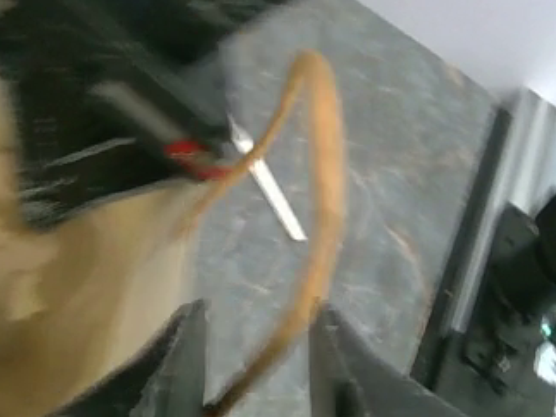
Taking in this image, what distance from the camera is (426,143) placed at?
0.705 meters

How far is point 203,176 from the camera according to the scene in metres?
0.208

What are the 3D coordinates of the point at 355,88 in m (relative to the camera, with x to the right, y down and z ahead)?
(0.080, -0.123, 0.705)

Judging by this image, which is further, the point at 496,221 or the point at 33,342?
the point at 496,221

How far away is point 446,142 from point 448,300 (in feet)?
0.635

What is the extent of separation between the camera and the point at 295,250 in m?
0.563

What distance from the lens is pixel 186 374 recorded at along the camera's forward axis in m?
0.107

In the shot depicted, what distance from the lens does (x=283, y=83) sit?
663 mm

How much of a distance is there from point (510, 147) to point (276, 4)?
0.633m

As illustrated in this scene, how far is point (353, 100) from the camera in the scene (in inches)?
27.31

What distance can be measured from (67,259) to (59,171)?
1.73 inches

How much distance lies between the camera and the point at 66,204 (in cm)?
24.4

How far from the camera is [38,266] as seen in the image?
26.4cm

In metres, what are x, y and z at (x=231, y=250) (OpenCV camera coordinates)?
(-0.037, 0.034, 0.538)

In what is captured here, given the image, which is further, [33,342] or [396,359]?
[396,359]

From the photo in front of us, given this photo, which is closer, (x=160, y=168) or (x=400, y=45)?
(x=160, y=168)

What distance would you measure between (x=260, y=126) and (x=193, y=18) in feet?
1.461
